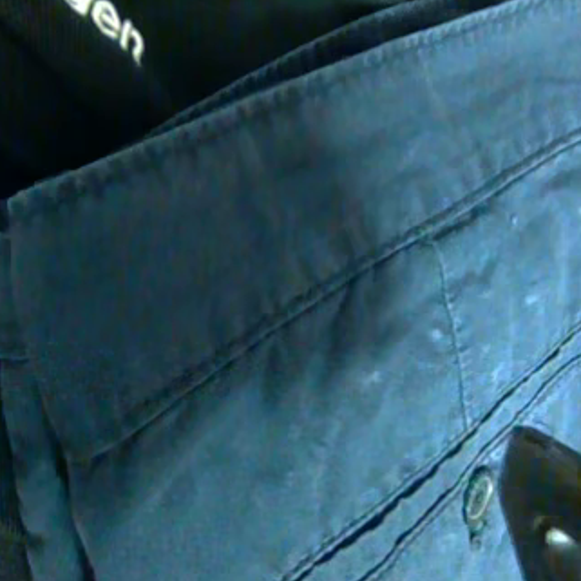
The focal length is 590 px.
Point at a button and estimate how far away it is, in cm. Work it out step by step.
Pixel: (480, 485)
Edge pixels: (468, 525), (487, 469)
Span in pixels = √((487 − 468)² + (525 − 469)²) = 59 px
Real span ≈ 1.6 cm
Distance = focal length × real span / span in pixels = 590 × 1.6 / 59 = 16.0 cm
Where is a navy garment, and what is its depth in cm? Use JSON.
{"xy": [404, 259], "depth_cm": 13.6}
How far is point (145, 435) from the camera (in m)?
0.104
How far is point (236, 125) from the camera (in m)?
0.109
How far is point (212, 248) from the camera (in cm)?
10.9
